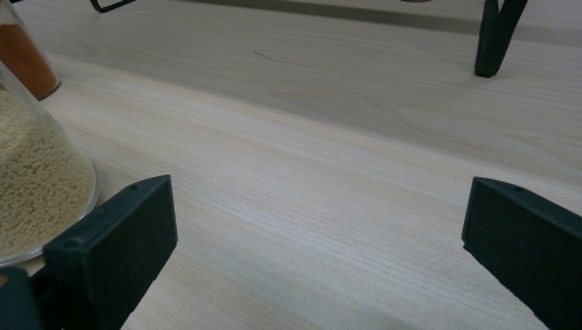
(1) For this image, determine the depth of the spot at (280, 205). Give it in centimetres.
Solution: Around 19.9 centimetres.
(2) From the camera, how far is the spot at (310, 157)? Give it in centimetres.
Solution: The camera is 22.9 centimetres from the spot at (310, 157).
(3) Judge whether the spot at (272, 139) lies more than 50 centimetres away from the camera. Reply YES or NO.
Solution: NO.
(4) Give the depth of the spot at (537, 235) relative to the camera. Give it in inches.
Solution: The spot at (537, 235) sits about 2.6 inches away.
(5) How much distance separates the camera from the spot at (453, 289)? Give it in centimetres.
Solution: Maybe 15.3 centimetres.
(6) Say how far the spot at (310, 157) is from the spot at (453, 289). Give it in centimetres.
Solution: I get 12.4 centimetres.
